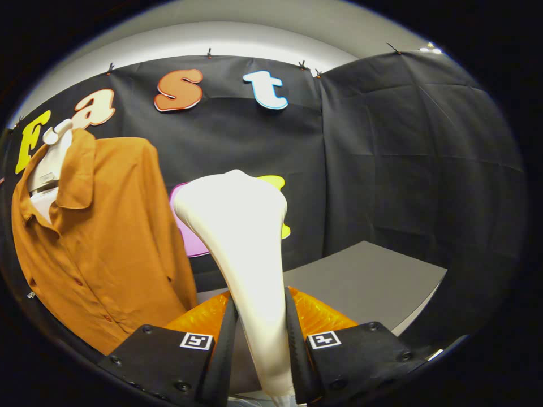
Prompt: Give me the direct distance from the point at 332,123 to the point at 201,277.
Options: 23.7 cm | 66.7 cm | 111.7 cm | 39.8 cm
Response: 111.7 cm

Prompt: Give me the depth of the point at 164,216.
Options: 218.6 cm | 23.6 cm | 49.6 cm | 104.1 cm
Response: 23.6 cm

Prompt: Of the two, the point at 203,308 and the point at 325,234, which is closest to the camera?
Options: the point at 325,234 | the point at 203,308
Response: the point at 203,308

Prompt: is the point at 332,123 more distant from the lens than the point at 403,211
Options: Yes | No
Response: Yes

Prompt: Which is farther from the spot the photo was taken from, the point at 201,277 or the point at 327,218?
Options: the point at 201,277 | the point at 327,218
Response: the point at 327,218

